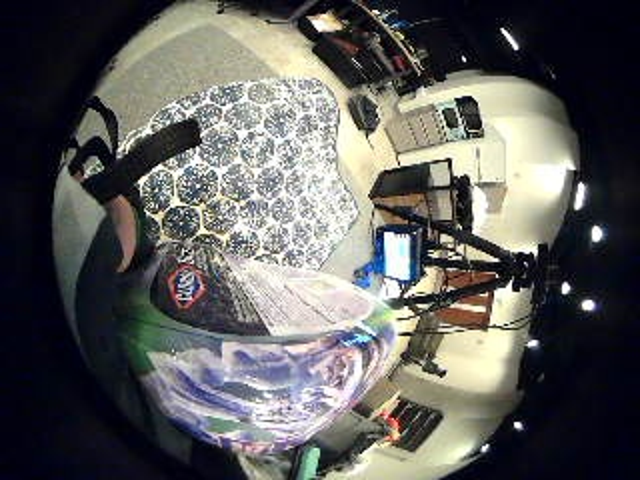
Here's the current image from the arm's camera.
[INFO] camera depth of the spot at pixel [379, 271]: 15.7 in.
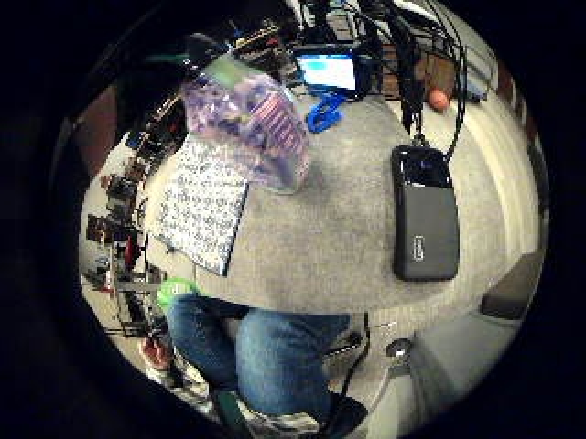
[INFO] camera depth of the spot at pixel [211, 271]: 7.7 in.
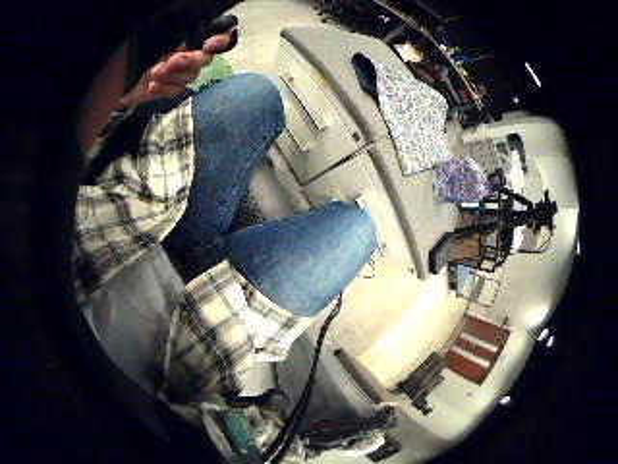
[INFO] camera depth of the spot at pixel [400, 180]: 10.5 in.
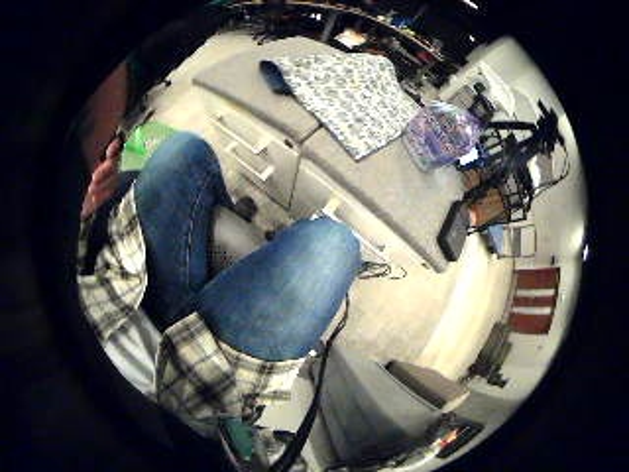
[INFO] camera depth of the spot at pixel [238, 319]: 5.6 in.
